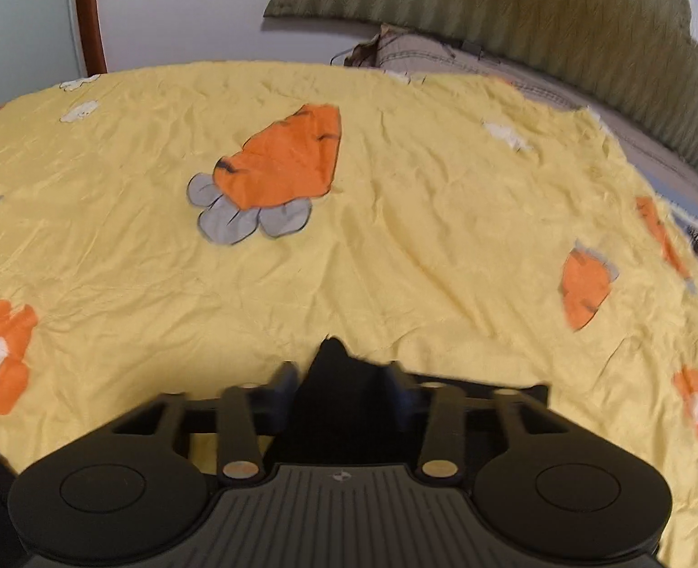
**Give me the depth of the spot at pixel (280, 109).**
About 0.300 m.

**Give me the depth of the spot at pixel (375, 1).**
About 0.735 m.

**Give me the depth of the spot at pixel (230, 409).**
About 0.080 m.

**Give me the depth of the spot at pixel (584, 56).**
About 0.721 m.

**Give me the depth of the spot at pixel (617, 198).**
About 0.313 m.

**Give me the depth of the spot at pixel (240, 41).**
About 0.877 m.

